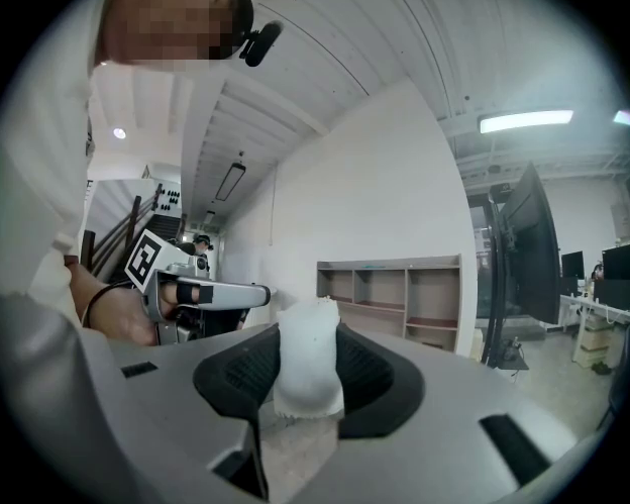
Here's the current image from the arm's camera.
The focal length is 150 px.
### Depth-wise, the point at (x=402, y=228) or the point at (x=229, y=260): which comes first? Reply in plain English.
The point at (x=402, y=228) sits closer.

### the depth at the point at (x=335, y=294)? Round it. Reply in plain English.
Around 114 cm.

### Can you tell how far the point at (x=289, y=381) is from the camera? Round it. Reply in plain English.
I'd say 8 cm.

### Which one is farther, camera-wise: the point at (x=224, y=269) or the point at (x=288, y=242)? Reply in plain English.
The point at (x=224, y=269) is farther.

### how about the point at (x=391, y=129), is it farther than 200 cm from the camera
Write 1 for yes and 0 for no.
0

